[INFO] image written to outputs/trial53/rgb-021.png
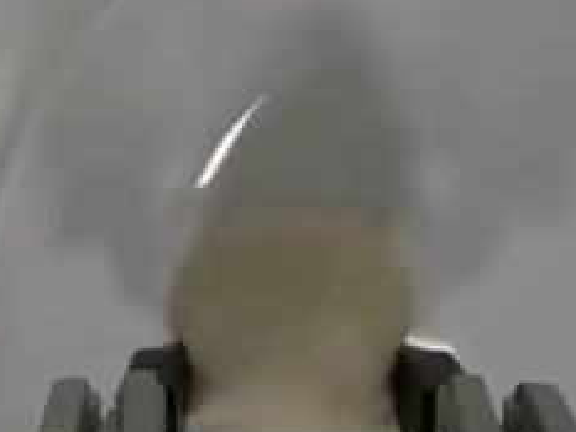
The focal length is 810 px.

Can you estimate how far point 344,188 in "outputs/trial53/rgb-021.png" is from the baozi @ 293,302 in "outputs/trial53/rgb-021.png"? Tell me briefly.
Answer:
Roughly 4.2 centimeters.
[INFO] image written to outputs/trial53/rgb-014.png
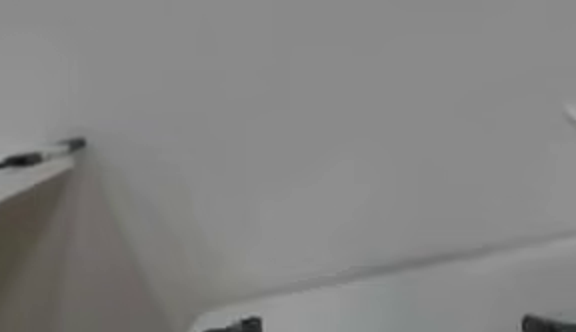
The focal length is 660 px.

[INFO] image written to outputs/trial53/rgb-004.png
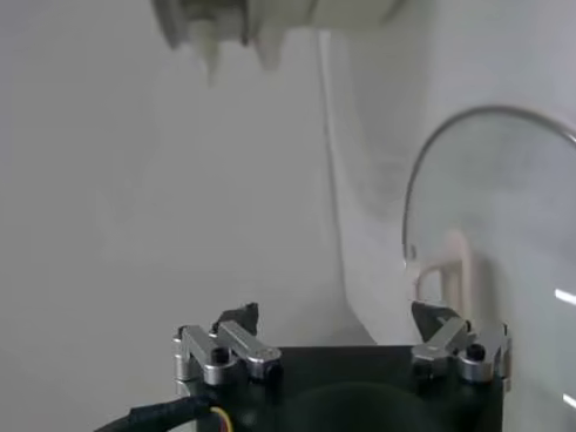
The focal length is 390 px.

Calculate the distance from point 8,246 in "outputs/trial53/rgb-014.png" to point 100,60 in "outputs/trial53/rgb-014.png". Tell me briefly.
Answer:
Looks like 25.3 centimeters.
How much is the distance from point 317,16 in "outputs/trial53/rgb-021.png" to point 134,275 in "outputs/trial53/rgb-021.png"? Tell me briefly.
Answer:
About 9.4 centimeters.
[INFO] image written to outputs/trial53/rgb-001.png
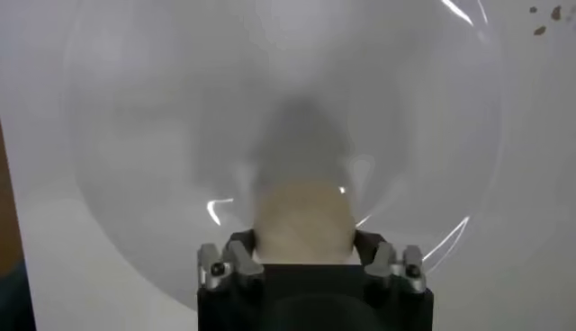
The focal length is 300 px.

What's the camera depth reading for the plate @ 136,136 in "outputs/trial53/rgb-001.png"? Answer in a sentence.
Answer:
Its depth is about 22.4 centimeters.
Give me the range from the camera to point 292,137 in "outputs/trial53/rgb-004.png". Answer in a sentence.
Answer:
That's 68.3 centimeters.
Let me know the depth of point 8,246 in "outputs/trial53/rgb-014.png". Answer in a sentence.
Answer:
The camera is 80.6 centimeters from point 8,246 in "outputs/trial53/rgb-014.png".
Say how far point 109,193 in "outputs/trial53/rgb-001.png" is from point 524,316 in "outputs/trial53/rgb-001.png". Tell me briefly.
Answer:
Close to 37.8 centimeters.
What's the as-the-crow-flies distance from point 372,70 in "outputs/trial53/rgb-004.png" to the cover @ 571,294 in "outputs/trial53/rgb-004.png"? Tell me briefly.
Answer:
Estimated: 32.9 centimeters.
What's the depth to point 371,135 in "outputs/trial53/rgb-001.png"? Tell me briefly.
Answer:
About 24.1 centimeters.
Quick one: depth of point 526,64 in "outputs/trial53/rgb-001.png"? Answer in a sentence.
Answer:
It's about 24.6 centimeters away.
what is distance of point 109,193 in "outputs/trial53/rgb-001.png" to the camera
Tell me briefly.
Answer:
Somewhere near 22.5 centimeters.
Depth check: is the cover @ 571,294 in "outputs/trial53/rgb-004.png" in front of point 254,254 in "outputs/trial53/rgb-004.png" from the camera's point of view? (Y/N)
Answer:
Y
